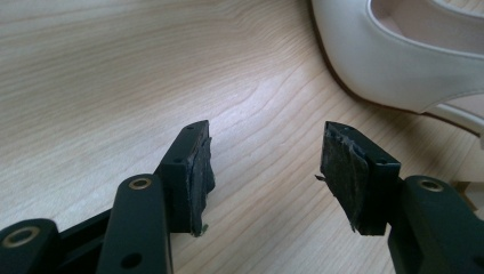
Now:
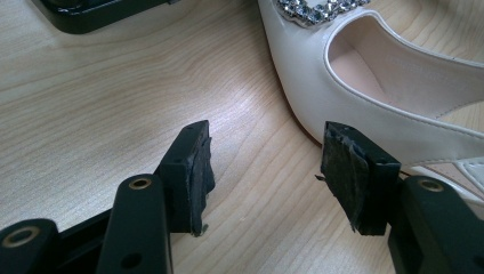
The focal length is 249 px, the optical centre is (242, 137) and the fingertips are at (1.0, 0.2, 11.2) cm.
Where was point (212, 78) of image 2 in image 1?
[258, 26]
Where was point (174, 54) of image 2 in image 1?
[225, 1]
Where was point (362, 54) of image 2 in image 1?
[398, 19]
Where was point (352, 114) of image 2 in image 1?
[389, 57]
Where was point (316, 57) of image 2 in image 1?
[358, 7]
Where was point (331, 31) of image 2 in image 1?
out of view
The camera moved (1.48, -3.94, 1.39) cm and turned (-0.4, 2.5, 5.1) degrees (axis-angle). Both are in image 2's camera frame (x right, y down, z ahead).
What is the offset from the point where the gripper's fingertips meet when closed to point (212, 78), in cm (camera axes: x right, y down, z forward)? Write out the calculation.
In image 1: (258, 26)
Lens distortion: small
Without the rotation = (258, 26) rotated by (0.4, -2.5, -5.1) degrees = (237, 24)
Disparity in y = 24 - 78 = -54 px
Pixels from centre = 24 - 137 = -113 px
Depth = (focal length * move down - pixels from centre * move ahead) / disparity = (249 * (-3.94) - (-113) * 1.39) / (-54) = (-981.06 - (-157.07)) / (-54) = -823.99 / (-54) = 15.3 cm
Right of the camera = (x - centre x) * depth / focal length = (212 - 242) * 15.3 / 249 = -1.8 cm
Down from the camera = (y - centre y) * depth / focal length = (78 - 137) * 15.3 / 249 = -3.6 cm
From the fingertips = (right, down, depth) - fingertips = (-1.8, -3.6, 15.3) - (1.0, 0.2, 11.2) = (-2.8, -3.8, 4.1) cm
If I closed now, would that point be between the fingertips? no
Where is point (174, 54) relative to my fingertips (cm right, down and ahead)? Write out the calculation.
In image 1: (225, 1)
Lens distortion: small
Without the rotation = (225, 1) rotated by (0.4, -2.5, -5.1) degrees = (202, 1)
Disparity in y = 1 - 54 = -53 px
Pixels from centre = 1 - 137 = -136 px
Depth = (focal length * move down - pixels from centre * move ahead) / disparity = (249 * (-3.94) - (-136) * 1.39) / (-53) = (-981.06 - (-189.04)) / (-53) = -792.02 / (-53) = 14.9 cm
Right of the camera = (x - centre x) * depth / focal length = (174 - 242) * 14.9 / 249 = -4.1 cm
Down from the camera = (y - centre y) * depth / focal length = (54 - 137) * 14.9 / 249 = -5.0 cm
From the fingertips = (right, down, depth) - fingertips = (-4.1, -5.0, 14.9) - (1.0, 0.2, 11.2) = (-5.1, -5.2, 3.7) cm
If I closed now, would that point be between the fingertips? no
